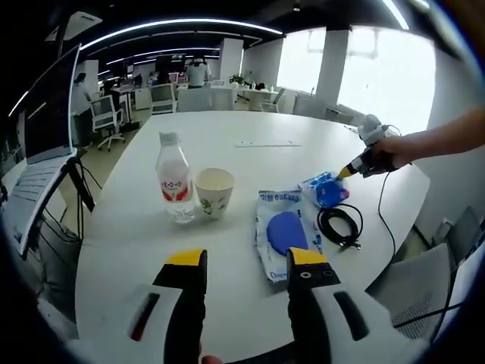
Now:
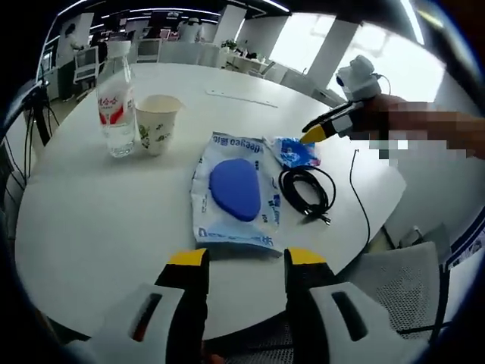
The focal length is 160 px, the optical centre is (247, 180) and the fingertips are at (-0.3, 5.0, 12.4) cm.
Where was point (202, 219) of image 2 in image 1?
[270, 265]
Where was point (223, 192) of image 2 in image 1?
[279, 242]
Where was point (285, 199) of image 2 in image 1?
[324, 237]
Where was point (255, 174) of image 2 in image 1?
[299, 221]
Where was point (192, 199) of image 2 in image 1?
[258, 251]
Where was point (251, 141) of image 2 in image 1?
[291, 193]
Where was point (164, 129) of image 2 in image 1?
[224, 200]
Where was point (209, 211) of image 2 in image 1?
[273, 258]
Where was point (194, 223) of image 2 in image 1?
[265, 269]
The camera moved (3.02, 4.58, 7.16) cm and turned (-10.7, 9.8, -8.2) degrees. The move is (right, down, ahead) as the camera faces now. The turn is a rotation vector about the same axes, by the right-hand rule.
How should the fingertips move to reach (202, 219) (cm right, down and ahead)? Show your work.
Same point in image 1: (270, 265)
Lens distortion: too large to triangulate
Depth: about 17.3 cm
Right of the camera: about -5.1 cm
Down from the camera: about 4.4 cm
From the fingertips = (right, down, depth) - fingertips = (-5.1, 4.4, 17.3) - (-0.3, 5.0, 12.4) = (-4.8, -0.6, 4.9) cm
Between the fingers? no
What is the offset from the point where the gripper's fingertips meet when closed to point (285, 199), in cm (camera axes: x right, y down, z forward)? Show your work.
Same point in image 1: (324, 237)
Lens distortion: too large to triangulate
Depth: about 25.8 cm
Right of the camera: about 6.3 cm
Down from the camera: about 3.2 cm
From the fingertips = (right, down, depth) - fingertips = (6.3, 3.2, 25.8) - (-0.3, 5.0, 12.4) = (6.6, -1.8, 13.4) cm
Between the fingers? no
